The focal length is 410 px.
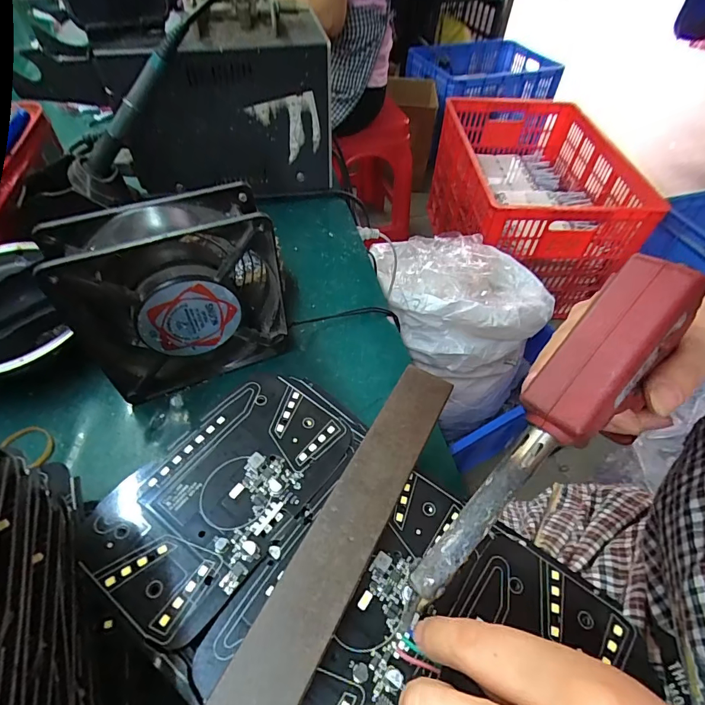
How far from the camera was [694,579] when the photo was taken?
0.182m

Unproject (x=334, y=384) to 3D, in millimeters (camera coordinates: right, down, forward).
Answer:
(-13, 23, 305)

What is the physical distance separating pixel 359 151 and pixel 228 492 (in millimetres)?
1212

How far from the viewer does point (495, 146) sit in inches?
68.51

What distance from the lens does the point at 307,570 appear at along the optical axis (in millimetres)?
176

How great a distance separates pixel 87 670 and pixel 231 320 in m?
0.186

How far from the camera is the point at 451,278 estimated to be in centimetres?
76.9

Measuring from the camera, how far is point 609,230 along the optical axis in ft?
3.788

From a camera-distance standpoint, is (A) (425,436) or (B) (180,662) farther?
(A) (425,436)

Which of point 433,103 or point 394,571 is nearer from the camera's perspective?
point 394,571

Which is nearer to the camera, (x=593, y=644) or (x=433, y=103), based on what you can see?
(x=593, y=644)

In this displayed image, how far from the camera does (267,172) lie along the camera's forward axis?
406mm

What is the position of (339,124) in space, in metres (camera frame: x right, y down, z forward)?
(-0.033, -0.595, 1.078)

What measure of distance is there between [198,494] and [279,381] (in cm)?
7.7

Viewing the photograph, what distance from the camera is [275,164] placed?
0.403 m

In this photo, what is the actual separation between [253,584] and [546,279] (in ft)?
4.317

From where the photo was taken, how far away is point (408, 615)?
18.2cm

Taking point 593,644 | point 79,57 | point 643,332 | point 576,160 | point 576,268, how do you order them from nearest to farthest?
1. point 643,332
2. point 593,644
3. point 79,57
4. point 576,268
5. point 576,160

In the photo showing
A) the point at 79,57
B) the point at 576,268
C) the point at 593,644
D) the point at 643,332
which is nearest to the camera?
the point at 643,332

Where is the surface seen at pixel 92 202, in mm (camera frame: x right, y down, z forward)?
(-206, -119, 327)

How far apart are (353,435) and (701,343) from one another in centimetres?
17.2

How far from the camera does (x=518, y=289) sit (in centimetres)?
84.0

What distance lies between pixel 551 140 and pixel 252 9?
176.6 centimetres
